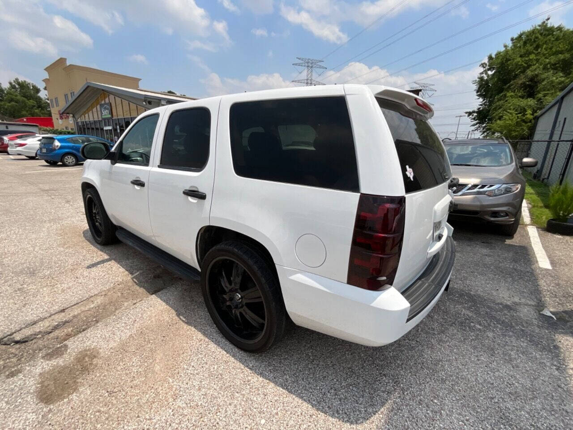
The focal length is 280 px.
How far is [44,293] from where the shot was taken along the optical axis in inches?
113

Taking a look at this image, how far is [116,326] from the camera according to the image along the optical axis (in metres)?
2.39

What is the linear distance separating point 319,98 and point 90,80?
53.0 meters

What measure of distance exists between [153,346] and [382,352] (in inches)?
70.6

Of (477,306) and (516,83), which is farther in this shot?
(516,83)

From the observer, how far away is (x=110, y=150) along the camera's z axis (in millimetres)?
3441

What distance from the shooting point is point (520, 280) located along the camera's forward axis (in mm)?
3289

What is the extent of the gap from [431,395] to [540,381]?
810mm

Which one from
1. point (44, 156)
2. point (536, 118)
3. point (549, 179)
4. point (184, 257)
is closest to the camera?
point (184, 257)

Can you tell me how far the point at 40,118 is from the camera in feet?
175

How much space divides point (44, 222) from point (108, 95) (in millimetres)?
22407

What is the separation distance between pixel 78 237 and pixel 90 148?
1735 mm

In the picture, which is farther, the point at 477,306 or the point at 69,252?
the point at 69,252

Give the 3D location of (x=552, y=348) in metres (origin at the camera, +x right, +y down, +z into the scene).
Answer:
(2.12, 1.07, 2.21)

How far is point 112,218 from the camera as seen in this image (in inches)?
142

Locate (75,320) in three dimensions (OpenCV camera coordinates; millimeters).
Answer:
(-1886, 940, 2475)

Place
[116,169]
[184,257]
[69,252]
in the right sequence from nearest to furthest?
1. [184,257]
2. [116,169]
3. [69,252]

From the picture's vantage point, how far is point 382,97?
64.6 inches

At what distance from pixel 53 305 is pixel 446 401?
11.2 feet

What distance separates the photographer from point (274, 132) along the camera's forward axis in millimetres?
1837

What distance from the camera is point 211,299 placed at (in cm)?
230

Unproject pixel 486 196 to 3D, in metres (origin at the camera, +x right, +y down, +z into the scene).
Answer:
(3.09, -0.28, 4.27)

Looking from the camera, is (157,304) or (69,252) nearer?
(157,304)
